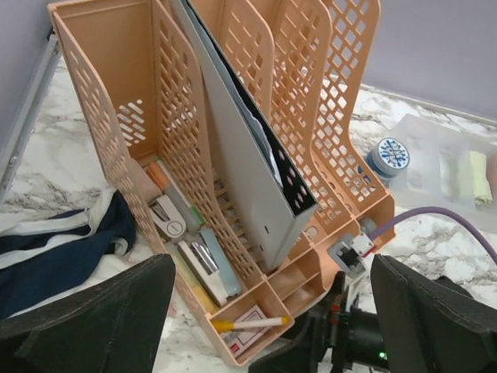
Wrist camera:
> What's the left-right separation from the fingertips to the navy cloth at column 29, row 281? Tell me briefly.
Roughly 300 millimetres to the left.
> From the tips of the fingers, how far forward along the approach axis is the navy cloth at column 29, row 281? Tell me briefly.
Something like 126 millimetres.
